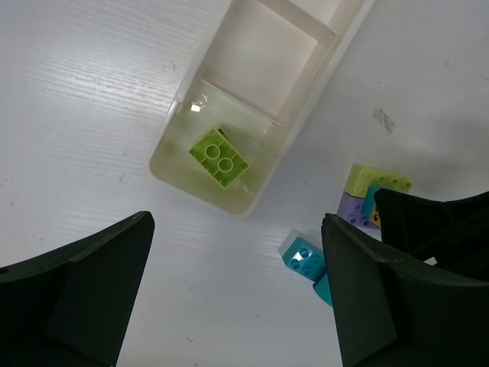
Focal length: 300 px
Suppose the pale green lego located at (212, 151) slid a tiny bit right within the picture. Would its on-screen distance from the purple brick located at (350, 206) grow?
no
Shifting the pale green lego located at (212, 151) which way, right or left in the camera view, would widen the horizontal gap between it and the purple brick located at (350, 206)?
left
